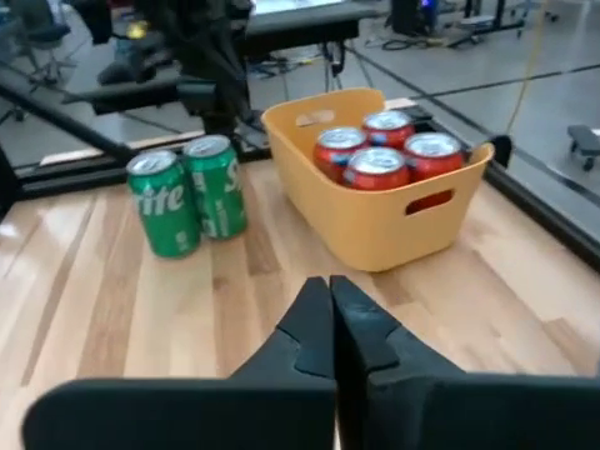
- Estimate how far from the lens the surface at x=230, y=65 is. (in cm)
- Depth: 47.9 cm.
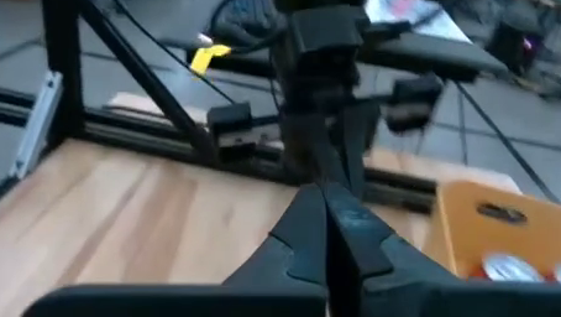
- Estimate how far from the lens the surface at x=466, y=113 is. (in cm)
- Depth: 333.3 cm.
